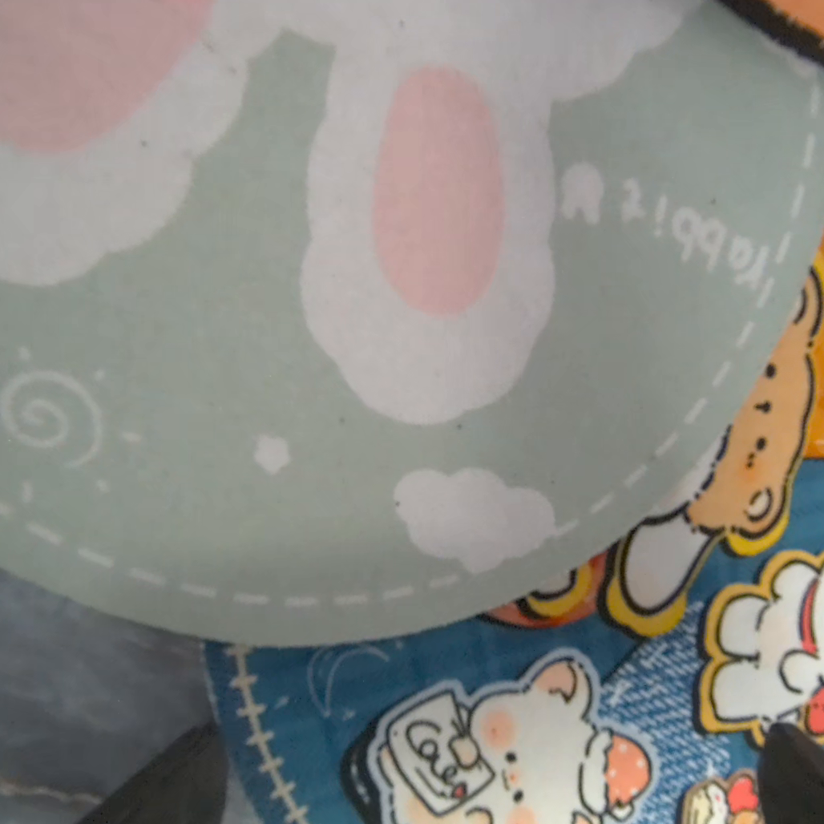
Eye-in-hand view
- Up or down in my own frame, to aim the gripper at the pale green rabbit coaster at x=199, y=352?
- Up
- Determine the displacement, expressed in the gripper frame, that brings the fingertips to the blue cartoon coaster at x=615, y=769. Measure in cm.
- 3.0 cm right, 2.0 cm down and 1.2 cm forward
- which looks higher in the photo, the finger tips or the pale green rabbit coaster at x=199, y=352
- The pale green rabbit coaster at x=199, y=352
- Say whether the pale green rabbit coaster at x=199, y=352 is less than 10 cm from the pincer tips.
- Yes
